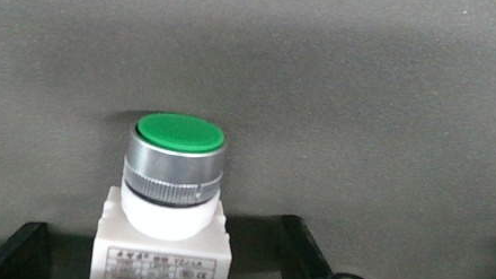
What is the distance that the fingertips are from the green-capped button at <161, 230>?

Roughly 5 centimetres.

